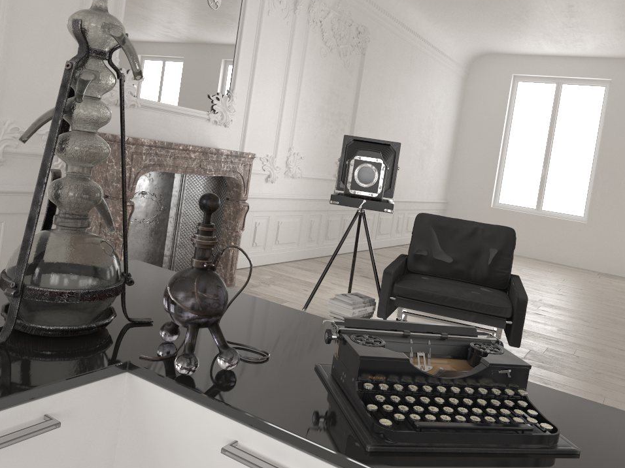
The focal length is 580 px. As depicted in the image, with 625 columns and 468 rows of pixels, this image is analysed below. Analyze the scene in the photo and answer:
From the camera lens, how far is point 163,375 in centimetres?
101

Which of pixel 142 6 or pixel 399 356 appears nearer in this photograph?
pixel 399 356

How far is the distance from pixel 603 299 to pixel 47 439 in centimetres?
791

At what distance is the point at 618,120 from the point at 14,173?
386 inches

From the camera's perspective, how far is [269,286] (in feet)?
18.4

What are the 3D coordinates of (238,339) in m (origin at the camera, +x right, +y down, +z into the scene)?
(-0.15, 0.22, 1.24)

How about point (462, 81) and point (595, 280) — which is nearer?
point (595, 280)

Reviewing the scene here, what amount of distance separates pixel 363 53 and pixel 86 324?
23.1 feet

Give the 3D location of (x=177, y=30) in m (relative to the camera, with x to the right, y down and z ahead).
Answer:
(-1.15, -1.73, 4.79)

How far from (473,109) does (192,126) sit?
7710 millimetres

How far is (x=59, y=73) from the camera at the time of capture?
397 centimetres

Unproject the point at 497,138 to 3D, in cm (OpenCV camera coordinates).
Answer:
(363, -188, 1116)

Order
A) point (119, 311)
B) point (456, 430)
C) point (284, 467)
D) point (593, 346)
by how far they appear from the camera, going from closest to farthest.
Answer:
point (284, 467)
point (456, 430)
point (119, 311)
point (593, 346)

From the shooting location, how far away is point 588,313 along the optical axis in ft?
21.4

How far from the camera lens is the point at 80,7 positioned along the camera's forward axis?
3.99 meters

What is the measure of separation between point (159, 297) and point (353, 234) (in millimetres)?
6922

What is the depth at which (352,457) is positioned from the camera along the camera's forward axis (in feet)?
2.72

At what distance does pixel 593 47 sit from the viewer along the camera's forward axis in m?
9.47

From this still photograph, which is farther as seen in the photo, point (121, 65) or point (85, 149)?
point (121, 65)

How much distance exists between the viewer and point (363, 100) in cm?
786

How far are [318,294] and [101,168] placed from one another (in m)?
2.36

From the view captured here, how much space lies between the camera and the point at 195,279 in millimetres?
1046

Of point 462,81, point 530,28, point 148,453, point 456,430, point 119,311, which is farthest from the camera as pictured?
point 462,81
